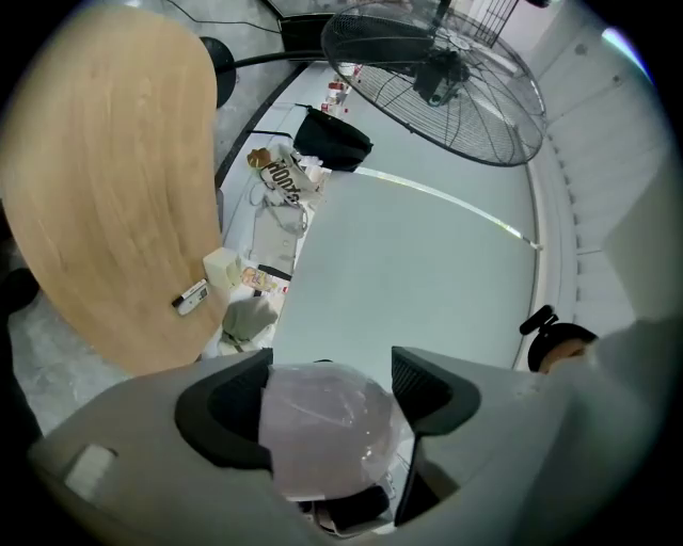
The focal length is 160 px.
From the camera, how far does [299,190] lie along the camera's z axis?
84.8 centimetres

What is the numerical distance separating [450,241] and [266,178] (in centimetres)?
118.5

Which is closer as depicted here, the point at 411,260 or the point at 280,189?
the point at 280,189

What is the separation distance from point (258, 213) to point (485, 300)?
1.525 metres

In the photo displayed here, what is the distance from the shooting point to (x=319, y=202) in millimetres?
1009

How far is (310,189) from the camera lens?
0.839 meters

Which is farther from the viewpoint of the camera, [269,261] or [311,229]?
[311,229]

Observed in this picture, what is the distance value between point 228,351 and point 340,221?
3.222 feet

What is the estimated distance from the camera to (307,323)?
0.895 meters

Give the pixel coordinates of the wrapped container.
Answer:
(327, 428)

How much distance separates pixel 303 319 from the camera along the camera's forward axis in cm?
89.8

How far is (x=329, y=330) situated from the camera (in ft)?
2.911

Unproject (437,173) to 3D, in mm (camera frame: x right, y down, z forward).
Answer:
(748, -746, 1018)

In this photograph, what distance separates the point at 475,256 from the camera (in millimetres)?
926

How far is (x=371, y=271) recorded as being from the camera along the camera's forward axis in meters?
0.931

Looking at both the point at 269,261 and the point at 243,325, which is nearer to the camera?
the point at 243,325

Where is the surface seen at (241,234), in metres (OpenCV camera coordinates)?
(-0.501, -0.184, 0.739)

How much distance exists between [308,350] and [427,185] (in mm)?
1368
